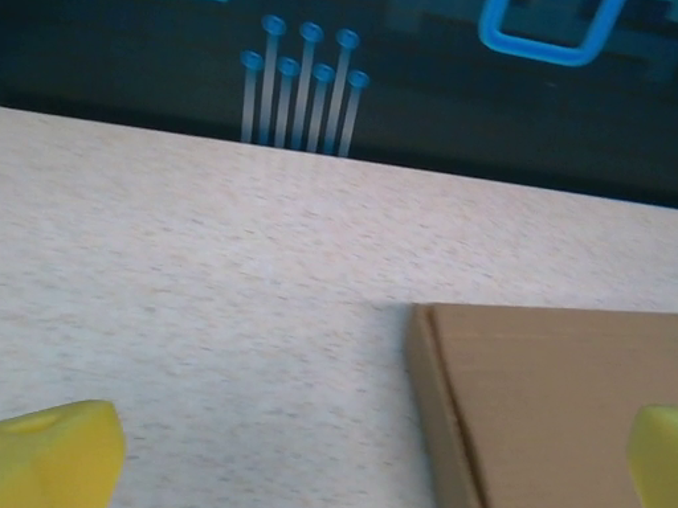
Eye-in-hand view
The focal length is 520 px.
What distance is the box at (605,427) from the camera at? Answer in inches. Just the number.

11.8

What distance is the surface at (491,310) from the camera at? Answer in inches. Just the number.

14.1

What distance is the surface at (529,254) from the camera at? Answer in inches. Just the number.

19.9

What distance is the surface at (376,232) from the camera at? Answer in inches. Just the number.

19.2

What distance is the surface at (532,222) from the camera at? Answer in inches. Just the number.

21.6

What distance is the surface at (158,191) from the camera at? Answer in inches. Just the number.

18.8

